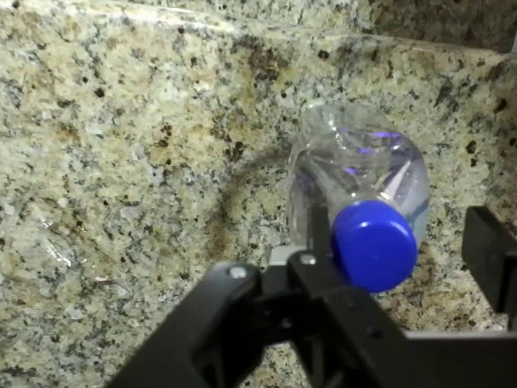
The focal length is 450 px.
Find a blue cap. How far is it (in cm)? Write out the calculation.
Pixel: (375, 247)
Edges: (361, 201), (387, 289)
Span in the image = sqrt((387 - 361)^2 + (289 - 201)^2) = 92 px
Physical span: about 3.1 cm
Distance from the camera = focal length * physical span / span in the image = 450 * 3.1 / 92 = 15.2 cm
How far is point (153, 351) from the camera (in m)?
0.090
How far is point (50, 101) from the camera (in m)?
0.306
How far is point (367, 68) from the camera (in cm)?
30.5
